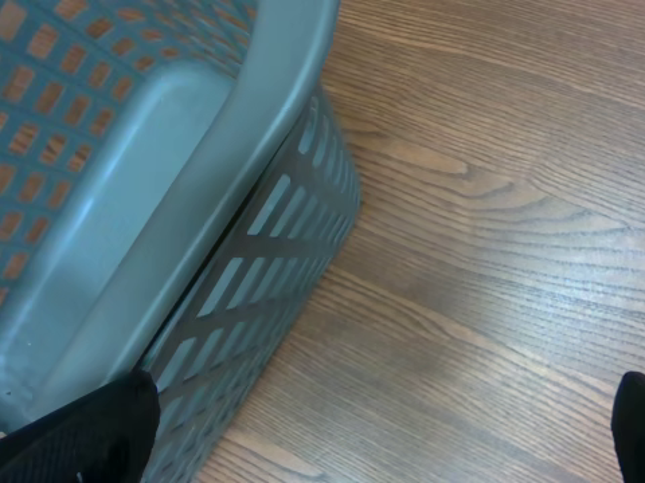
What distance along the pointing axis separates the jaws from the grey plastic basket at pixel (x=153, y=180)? 307 mm.
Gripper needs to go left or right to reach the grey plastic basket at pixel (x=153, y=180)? Left.
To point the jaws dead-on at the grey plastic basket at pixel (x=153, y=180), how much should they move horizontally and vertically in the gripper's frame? 204 mm to the left, then 50 mm down.
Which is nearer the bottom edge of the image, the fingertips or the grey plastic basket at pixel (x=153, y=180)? The fingertips.
